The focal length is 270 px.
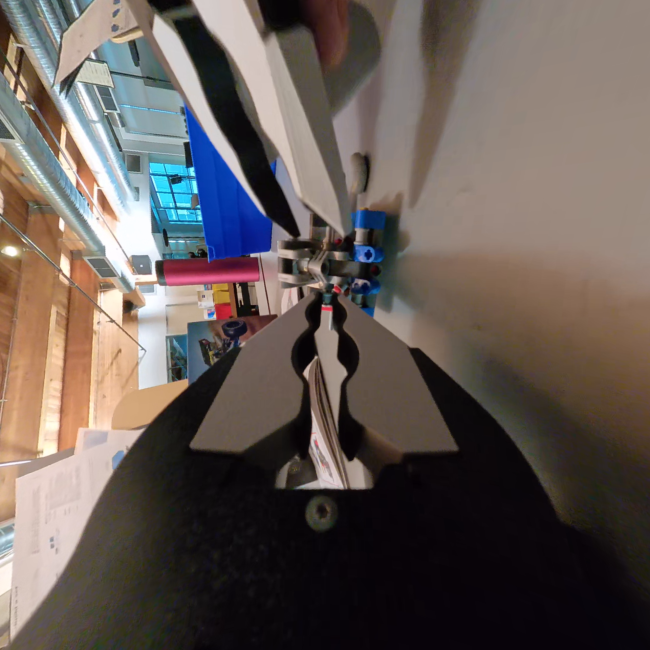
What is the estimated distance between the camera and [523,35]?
0.076 meters

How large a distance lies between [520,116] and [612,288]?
0.179ft

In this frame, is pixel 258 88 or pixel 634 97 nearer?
pixel 634 97

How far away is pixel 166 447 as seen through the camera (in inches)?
2.55

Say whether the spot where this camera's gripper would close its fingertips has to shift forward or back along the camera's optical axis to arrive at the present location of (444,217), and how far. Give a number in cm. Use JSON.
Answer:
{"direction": "back", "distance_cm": 4.5}

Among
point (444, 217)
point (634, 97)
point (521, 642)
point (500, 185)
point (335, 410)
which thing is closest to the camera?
point (521, 642)

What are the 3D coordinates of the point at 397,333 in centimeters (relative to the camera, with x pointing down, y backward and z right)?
(0.5, -14.7, 3.9)

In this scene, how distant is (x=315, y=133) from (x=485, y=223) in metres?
0.065

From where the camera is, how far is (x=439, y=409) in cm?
7.4

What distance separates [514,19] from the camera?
0.254ft

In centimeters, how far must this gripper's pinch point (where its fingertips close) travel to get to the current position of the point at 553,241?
10.0

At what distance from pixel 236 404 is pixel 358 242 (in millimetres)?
95

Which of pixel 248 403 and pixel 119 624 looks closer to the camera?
pixel 119 624

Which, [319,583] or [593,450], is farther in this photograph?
[593,450]

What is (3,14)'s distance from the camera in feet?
12.216

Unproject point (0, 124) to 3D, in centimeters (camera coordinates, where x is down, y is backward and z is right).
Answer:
(-194.4, -263.9, -314.3)

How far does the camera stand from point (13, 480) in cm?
312.1

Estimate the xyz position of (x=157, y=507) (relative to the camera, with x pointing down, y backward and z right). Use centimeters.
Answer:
(3.6, -5.4, -3.3)

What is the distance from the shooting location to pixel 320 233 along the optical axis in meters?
0.144

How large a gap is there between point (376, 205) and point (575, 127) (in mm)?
93

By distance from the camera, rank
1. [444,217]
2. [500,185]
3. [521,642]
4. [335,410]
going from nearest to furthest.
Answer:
[521,642] < [500,185] < [444,217] < [335,410]

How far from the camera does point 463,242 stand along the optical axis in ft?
0.332

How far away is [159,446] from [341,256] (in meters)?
0.104

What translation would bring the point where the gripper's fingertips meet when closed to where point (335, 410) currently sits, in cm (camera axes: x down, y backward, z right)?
(9.3, -9.8, 1.0)

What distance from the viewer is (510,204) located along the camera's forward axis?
0.275 feet

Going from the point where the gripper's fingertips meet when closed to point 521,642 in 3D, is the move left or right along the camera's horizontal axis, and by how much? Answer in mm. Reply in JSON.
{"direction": "right", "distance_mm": 27}

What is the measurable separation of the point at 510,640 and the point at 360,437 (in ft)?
0.127
